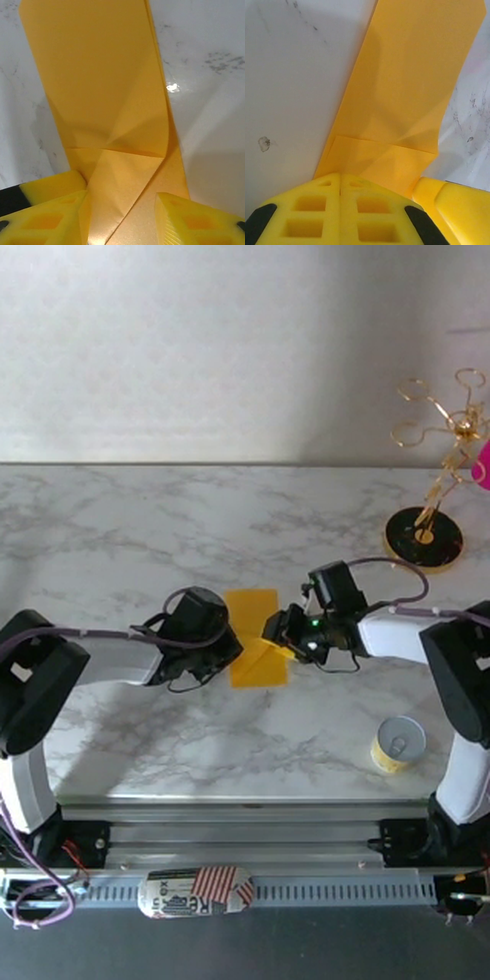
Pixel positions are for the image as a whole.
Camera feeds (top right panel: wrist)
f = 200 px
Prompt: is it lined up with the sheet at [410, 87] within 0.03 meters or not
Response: no

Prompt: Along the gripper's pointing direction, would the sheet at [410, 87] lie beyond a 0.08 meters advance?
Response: no

